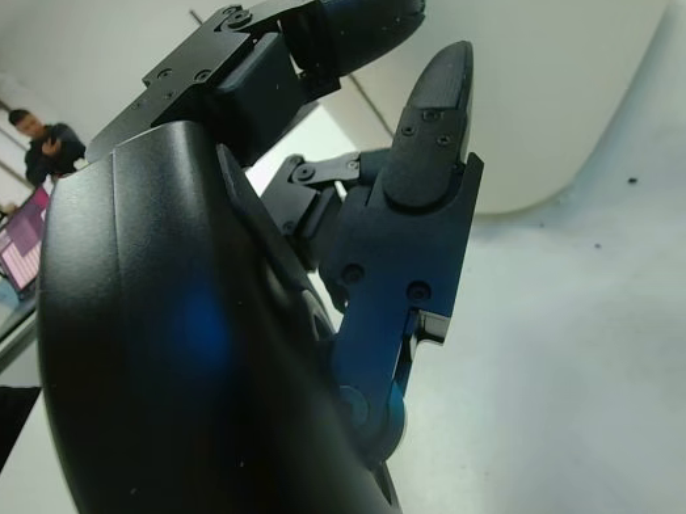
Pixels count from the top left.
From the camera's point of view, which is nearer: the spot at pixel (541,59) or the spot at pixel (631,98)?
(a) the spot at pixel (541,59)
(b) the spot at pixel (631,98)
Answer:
(a) the spot at pixel (541,59)
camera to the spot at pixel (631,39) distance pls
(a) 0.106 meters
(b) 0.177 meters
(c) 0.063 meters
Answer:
(b) 0.177 meters
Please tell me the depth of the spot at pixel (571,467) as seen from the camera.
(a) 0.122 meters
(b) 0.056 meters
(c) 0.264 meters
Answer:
(a) 0.122 meters
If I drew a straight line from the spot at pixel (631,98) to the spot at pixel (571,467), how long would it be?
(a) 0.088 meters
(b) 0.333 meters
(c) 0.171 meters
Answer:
(c) 0.171 meters
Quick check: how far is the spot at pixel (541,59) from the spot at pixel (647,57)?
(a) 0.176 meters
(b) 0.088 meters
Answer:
(b) 0.088 meters
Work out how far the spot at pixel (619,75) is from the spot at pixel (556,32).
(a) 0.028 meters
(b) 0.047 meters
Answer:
(b) 0.047 meters
